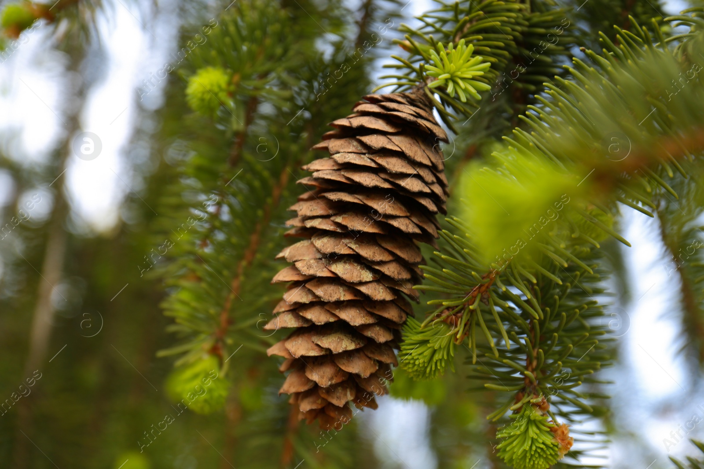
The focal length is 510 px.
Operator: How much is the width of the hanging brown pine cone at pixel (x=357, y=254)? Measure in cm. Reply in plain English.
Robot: Somewhere near 5 cm.
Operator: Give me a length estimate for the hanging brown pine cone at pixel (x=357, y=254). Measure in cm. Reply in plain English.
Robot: 11 cm or so.
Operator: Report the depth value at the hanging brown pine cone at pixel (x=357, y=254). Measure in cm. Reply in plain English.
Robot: About 17 cm.
